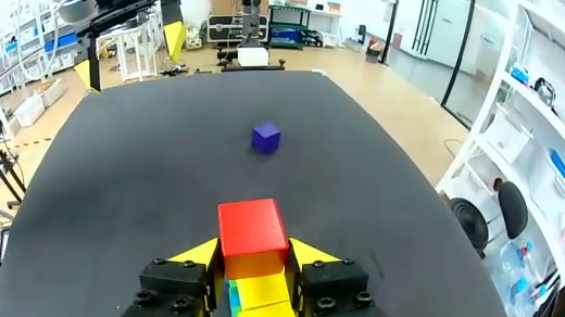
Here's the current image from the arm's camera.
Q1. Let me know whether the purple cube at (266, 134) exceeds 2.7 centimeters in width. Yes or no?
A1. Yes

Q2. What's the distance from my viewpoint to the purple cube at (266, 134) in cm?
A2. Around 32.6 centimeters

